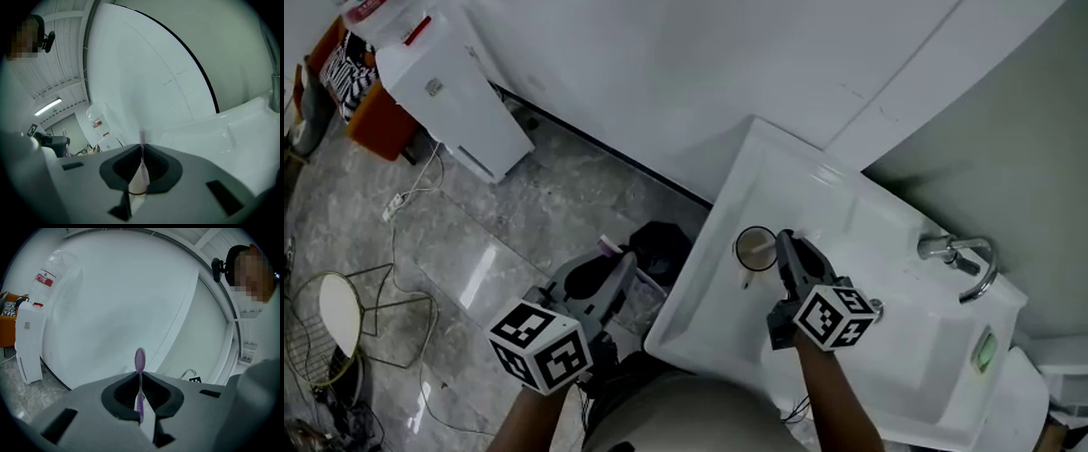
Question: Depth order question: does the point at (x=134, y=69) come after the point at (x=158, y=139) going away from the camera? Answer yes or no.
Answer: no

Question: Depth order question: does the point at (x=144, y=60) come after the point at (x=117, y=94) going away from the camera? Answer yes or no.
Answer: no

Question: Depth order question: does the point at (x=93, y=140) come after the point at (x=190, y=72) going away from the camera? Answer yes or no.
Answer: yes

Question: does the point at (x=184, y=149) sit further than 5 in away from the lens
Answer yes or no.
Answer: yes

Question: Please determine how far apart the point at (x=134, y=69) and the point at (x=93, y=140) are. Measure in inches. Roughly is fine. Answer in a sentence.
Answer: distance from the point at (x=134, y=69) to the point at (x=93, y=140) is roughly 142 in

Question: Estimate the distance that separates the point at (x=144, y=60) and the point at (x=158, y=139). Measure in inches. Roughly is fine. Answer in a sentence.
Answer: Going straight from the point at (x=144, y=60) to the point at (x=158, y=139) covers 19 in.

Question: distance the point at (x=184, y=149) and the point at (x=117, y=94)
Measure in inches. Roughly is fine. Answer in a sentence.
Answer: As the crow flies, the point at (x=184, y=149) to the point at (x=117, y=94) is 25 in.

